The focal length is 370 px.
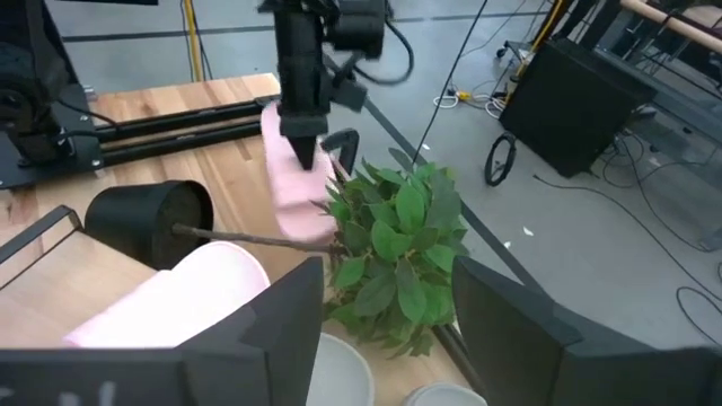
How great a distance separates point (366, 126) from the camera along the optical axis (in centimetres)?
220.2

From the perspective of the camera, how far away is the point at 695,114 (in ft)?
6.31

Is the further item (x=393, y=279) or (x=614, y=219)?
(x=614, y=219)

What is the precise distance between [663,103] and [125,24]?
11.007 ft

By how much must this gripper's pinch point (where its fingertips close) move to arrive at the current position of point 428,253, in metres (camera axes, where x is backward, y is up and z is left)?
(-0.202, -0.022, -0.050)

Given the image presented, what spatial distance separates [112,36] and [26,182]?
241.2 cm

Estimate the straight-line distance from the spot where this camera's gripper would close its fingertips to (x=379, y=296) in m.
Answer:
0.21

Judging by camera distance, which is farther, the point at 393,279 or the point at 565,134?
the point at 565,134

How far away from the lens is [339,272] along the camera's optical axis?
342mm

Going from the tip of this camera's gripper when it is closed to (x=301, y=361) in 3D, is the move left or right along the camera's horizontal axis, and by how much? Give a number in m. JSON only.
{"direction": "left", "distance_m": 0.022}

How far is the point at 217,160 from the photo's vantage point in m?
0.60

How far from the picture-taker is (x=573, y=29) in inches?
90.49

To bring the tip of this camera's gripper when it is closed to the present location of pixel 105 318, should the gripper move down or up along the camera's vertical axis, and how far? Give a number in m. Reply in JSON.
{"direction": "down", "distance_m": 0.048}

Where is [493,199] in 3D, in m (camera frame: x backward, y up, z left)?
(-1.968, 0.038, -0.735)

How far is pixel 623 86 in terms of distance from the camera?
1.88 meters

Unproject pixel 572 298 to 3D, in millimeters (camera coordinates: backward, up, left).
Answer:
(-1641, -418, -975)

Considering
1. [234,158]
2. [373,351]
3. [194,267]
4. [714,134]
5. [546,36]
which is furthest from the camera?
[546,36]

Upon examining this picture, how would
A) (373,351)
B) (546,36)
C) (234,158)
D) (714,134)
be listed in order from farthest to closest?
(546,36), (714,134), (234,158), (373,351)

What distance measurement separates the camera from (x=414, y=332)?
38.9cm

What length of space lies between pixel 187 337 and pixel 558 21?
8.964 ft

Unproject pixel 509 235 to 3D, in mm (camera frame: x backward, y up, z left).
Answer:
(-1818, -145, -758)

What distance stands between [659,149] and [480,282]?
308.3 cm

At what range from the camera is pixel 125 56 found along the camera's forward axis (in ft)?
7.26

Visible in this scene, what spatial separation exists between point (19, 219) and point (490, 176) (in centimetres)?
196.0

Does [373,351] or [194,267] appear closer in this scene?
[194,267]

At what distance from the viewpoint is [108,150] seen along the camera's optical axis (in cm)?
55.3

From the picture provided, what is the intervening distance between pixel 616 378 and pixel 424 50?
3.34 metres
